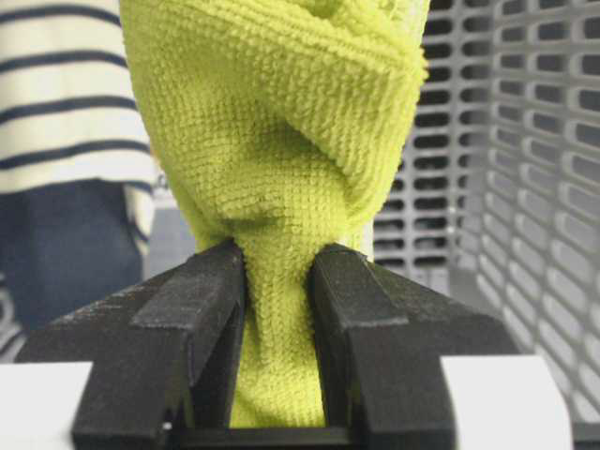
which nearer the point at (469, 19) vs the point at (69, 96) = the point at (69, 96)
which nearer the point at (40, 101) vs the point at (443, 246) = the point at (40, 101)
direct distance the point at (69, 96)–the point at (40, 101) = 0.013 meters
camera range to the point at (472, 149) = 0.376 meters
the point at (469, 19) to the point at (472, 149) dist = 0.080 meters
estimated depth of the point at (397, 208) = 0.405 meters
distance camera to the point at (416, 172) = 0.390 meters
